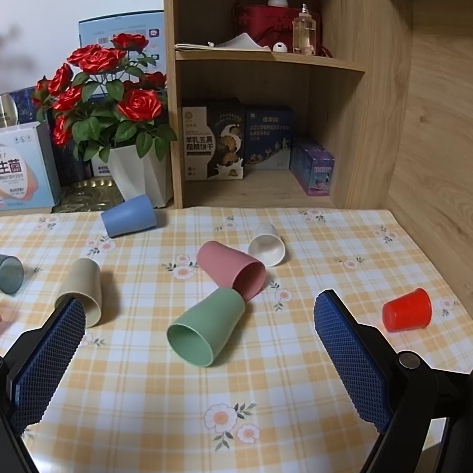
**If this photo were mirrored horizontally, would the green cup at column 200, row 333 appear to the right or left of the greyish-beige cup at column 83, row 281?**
Left

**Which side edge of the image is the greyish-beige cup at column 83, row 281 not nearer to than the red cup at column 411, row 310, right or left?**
Right

